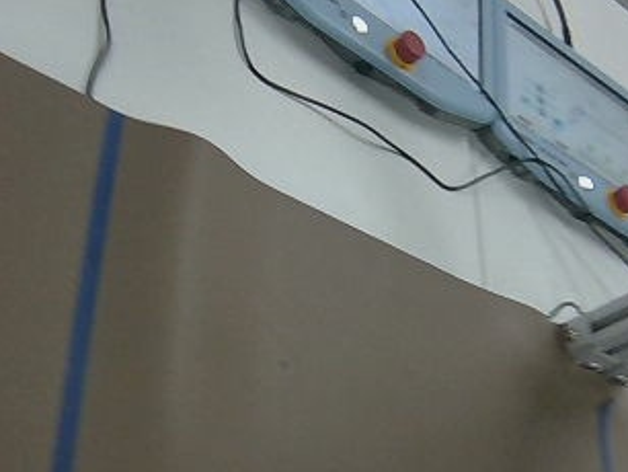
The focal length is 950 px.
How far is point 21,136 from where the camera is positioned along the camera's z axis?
0.491 metres

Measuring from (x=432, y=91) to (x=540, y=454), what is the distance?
0.385m

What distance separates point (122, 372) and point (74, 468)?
0.056 meters

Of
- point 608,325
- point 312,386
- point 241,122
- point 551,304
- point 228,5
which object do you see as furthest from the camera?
point 551,304

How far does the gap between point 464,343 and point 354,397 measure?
11.8cm

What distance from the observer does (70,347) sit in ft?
1.487

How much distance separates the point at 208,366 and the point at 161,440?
0.052m

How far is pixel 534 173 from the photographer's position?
38.22 inches

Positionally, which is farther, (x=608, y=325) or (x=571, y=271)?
(x=571, y=271)

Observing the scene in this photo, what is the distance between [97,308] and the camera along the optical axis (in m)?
0.472

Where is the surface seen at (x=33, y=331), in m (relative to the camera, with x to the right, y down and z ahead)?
(-0.132, 0.045, 0.445)

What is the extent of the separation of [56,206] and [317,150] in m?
0.351

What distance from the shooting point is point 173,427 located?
46.8cm

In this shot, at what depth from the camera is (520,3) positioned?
1.156 metres

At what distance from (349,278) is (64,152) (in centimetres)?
19.4

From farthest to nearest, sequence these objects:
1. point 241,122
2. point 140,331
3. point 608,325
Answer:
1. point 241,122
2. point 608,325
3. point 140,331

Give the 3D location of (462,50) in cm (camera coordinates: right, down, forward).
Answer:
(14.8, -18.5, 96.5)

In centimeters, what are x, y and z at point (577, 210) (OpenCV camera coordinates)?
(27.6, -2.6, 100.8)

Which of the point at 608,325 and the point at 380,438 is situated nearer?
the point at 380,438

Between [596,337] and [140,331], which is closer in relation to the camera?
[140,331]

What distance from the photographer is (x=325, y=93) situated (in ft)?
2.778

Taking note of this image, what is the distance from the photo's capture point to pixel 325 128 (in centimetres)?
82.5

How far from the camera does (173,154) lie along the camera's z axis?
1.799 feet
